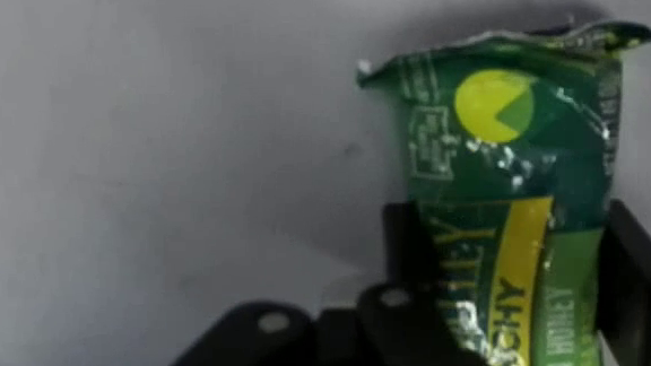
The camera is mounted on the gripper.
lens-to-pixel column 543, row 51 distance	5.6 inches
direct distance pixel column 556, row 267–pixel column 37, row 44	4.4 inches
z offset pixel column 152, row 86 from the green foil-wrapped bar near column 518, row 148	1.1 inches
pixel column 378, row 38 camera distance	6.5 inches
